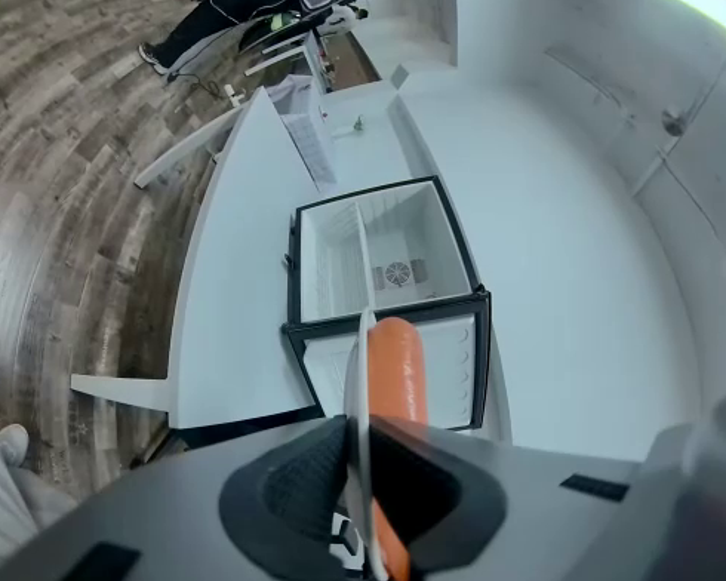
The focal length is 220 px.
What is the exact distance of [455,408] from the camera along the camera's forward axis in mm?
522

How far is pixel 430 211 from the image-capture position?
67.8cm

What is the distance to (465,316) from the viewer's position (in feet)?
1.45

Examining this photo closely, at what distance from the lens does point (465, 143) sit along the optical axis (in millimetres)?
1451

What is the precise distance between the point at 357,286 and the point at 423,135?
1488mm

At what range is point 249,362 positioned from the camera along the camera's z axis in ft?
1.25

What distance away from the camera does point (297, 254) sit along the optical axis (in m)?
0.62

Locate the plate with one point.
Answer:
[359, 371]

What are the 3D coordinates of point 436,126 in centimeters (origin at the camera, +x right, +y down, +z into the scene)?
(59.4, -132.0, 155.9)

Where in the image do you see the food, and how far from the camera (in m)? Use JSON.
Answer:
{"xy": [396, 371], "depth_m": 0.131}

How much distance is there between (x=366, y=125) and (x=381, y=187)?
1689 millimetres

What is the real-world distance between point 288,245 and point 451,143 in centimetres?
154.7

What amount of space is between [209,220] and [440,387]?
0.60 meters

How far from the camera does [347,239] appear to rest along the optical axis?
82.9 cm

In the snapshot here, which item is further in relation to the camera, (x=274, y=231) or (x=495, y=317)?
(x=495, y=317)

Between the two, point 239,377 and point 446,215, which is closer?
point 239,377

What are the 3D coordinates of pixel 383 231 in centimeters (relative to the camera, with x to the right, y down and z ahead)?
(7.4, -21.5, 81.3)

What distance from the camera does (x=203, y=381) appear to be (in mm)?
267

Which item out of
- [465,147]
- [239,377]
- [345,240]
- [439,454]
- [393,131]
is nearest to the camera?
[439,454]
